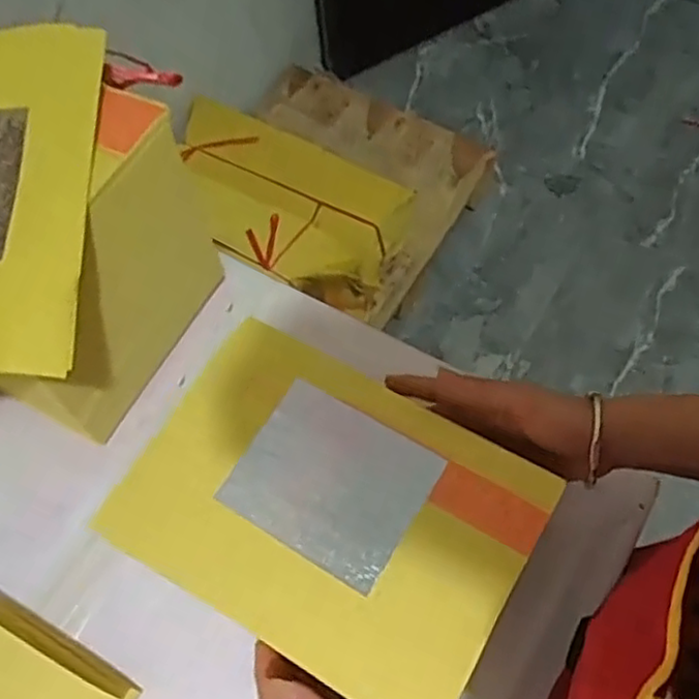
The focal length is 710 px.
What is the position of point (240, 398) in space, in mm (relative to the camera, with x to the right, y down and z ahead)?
(-67, 30, 438)

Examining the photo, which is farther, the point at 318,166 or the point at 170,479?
the point at 318,166

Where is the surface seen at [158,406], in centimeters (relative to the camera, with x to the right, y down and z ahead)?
(-14.3, 4.4, 54.2)

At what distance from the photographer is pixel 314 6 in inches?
63.65

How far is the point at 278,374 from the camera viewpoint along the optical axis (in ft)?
1.457

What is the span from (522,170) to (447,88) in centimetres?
28.3

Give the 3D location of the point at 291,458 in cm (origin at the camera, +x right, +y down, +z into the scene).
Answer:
(-3.5, 6.5, 42.3)

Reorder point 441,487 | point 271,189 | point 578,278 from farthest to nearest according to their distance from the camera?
1. point 578,278
2. point 271,189
3. point 441,487

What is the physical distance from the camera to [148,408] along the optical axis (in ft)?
1.771

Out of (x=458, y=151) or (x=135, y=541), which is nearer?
(x=135, y=541)

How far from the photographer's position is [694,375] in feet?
4.952

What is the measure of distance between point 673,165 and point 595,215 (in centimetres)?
25.3

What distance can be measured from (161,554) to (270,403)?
0.106 metres

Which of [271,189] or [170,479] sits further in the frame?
[271,189]

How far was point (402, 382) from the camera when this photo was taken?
1.548 feet

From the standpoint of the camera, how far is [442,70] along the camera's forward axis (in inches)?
70.93

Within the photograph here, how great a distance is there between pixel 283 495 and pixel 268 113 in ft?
4.778

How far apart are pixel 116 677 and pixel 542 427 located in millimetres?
307

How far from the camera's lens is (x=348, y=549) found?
1.299ft

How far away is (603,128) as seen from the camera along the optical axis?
1788mm

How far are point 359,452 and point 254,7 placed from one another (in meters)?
1.285

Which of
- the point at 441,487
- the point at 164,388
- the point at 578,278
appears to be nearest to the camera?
the point at 441,487

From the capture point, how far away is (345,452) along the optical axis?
422 millimetres
